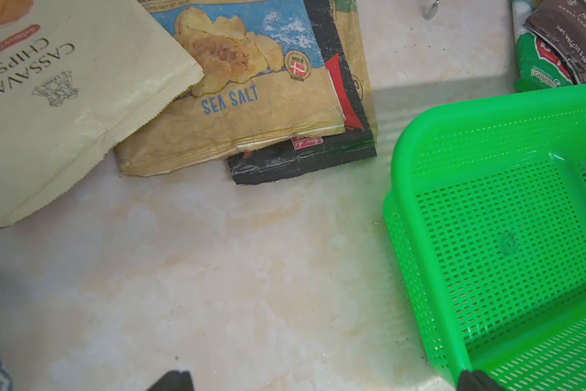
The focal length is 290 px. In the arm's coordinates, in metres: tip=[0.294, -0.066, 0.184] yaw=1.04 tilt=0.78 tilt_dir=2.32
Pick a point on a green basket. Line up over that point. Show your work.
Green basket: at (551, 222)
Where the gripper would land: (263, 329)
Gap right in the picture ≈ 0.359 m
Gap up in the picture ≈ 0.115 m
Picture right, in the arm's axes = (cos(yaw), sin(yaw)) = (cos(1.04), sin(1.04)) = (0.506, 0.862)
Picture up, in the arm's axes = (-sin(yaw), cos(yaw)) = (-0.862, 0.506)
Move = gap right × picture right + gap up × picture up = 0.359 × (0.506, 0.862) + 0.115 × (-0.862, 0.506) = (0.083, 0.368) m
Goal = tip + move = (0.294, -0.066) + (0.083, 0.368) = (0.377, 0.302) m
Length of the move = √(0.083² + 0.368²) = 0.377 m
Already lined up (within 0.02 m)? 0.377 ≥ 0.02, so no
